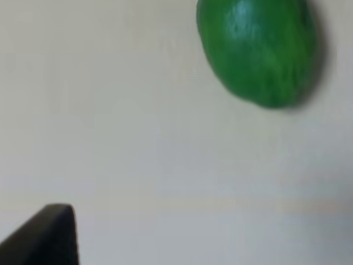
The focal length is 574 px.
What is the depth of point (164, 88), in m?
0.33
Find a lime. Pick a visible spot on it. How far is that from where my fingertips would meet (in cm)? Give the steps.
Where the fingertips would meet: pixel (236, 242), depth ~ 12.4 cm
Lime: pixel (258, 30), depth ~ 27.2 cm
Forward = object depth - fingertip depth = 27.2 - 12.4 = 14.8 cm
Right of the fingertips ~ 1.5 cm
Down from the fingertips ~ -6.4 cm
Distance = sqrt(forward**2 + right**2 + down**2) = sqrt(14.8**2 + 1.5**2 + (-6.4)**2) = 16.2 cm
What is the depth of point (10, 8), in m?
0.33
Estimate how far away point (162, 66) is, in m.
0.33
